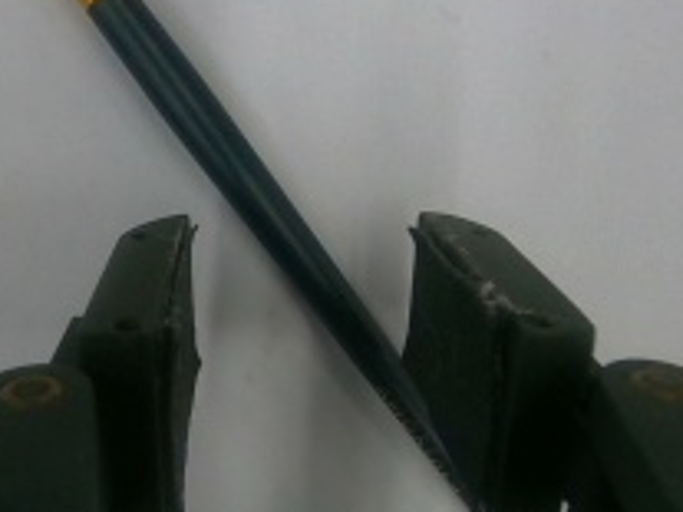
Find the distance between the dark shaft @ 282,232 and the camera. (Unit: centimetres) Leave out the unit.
10.8

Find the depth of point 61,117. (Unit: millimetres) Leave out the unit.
106

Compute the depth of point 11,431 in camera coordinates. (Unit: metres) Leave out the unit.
0.062

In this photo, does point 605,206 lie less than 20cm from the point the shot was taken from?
yes

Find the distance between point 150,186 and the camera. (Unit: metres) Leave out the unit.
0.109

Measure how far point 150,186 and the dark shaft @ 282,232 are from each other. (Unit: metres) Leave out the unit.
0.022

